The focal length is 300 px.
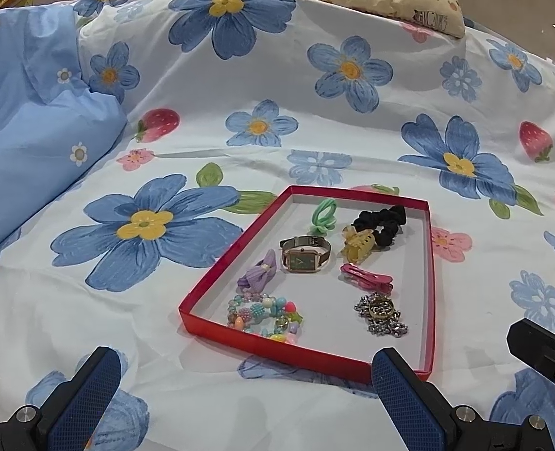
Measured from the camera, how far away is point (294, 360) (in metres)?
0.207

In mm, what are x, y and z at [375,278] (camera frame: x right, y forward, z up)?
(97, 281, -50)

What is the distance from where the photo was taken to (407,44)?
526 millimetres

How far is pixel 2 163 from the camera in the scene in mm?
368

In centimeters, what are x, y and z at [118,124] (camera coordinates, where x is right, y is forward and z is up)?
(-36.9, 61.6, 25.4)

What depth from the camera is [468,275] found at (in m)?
0.292

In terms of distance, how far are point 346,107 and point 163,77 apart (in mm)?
408

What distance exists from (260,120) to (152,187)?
0.262 metres

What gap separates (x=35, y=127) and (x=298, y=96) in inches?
22.07

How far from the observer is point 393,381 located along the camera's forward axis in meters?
0.087

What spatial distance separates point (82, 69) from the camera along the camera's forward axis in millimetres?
607

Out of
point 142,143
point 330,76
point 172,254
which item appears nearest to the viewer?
point 172,254

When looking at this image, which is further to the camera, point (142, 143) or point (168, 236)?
point (142, 143)

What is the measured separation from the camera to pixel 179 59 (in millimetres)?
575

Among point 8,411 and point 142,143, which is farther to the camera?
point 142,143

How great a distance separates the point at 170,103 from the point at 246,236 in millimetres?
451

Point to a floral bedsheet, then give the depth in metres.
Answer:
(240, 430), 0.135 metres

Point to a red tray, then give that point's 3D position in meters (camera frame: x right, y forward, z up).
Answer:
[430, 285], at (0.149, 0.257, -0.052)

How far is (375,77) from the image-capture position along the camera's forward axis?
0.560m
